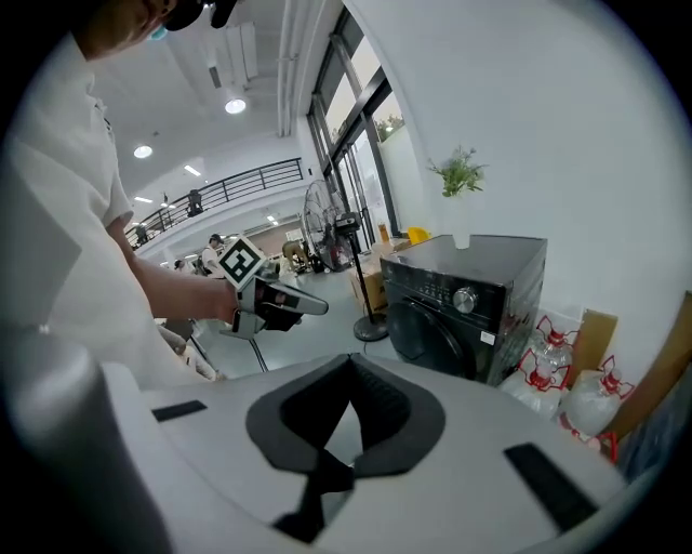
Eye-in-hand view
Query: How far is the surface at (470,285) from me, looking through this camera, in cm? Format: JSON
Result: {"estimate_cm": 35.3}
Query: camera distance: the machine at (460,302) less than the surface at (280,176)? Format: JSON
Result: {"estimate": true}
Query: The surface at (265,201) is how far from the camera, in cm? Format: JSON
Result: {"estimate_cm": 458.4}
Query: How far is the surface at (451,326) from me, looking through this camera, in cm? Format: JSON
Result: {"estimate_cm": 45.2}
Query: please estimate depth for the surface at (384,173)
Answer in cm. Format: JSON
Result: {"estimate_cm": 205.4}
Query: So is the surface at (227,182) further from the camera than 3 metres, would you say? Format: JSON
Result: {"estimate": true}
